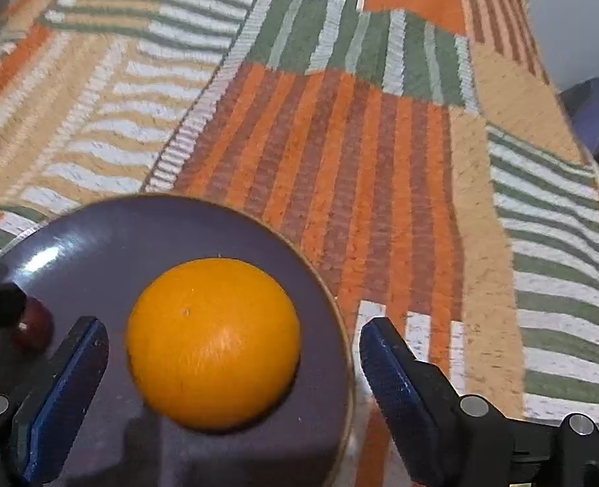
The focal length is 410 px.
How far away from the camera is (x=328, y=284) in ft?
0.648

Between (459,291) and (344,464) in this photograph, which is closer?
(344,464)

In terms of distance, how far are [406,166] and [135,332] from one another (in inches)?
7.70

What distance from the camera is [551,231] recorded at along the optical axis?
0.792ft

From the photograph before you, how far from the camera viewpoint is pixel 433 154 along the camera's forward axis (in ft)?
0.879

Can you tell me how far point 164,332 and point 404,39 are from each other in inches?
12.85

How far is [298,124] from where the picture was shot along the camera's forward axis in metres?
0.262

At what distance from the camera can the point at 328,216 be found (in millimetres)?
225

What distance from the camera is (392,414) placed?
93mm

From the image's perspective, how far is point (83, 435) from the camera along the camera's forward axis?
140 mm

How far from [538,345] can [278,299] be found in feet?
0.478

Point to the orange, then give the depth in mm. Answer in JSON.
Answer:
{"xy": [213, 343], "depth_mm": 124}

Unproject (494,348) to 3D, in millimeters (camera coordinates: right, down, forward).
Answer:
(98, 52, 181)

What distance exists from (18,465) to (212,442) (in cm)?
9.8

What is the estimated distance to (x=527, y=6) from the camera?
1.474 ft

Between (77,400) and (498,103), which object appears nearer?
(77,400)

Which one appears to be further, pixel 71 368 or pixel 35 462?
pixel 71 368

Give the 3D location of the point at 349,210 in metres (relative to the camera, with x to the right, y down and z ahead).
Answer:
(0.028, -0.018, 0.229)
